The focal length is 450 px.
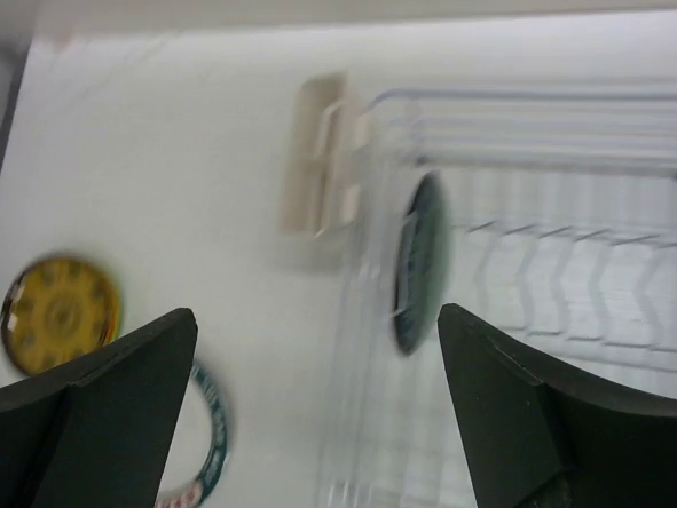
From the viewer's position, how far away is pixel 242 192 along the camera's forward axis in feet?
1.659

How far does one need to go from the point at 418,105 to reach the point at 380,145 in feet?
0.185

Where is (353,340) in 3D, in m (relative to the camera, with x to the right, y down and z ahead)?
(0.015, 0.086, 0.449)

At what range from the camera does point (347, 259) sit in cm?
46.4

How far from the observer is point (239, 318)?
484 mm

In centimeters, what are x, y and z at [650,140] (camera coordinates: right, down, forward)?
(28.2, -10.3, 41.0)

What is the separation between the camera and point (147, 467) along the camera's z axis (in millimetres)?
109

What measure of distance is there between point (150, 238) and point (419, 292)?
32.8 centimetres

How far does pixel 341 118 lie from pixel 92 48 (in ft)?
1.503

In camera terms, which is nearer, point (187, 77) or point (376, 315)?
point (376, 315)

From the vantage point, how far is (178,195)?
526mm

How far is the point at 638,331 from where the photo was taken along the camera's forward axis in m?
0.389

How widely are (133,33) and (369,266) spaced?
17.16 inches

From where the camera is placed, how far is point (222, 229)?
19.87 inches

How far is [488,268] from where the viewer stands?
0.428 metres

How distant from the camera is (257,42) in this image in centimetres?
53.0

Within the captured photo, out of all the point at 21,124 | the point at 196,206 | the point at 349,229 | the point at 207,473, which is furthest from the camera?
the point at 21,124

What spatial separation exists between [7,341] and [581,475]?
24.53 inches

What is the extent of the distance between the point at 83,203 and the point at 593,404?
2.018 ft

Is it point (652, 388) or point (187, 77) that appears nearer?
point (652, 388)

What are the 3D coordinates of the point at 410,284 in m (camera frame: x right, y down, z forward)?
(0.061, 0.026, 0.386)

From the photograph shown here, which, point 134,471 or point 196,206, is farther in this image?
point 196,206

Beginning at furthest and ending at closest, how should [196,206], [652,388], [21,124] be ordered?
[21,124] → [196,206] → [652,388]
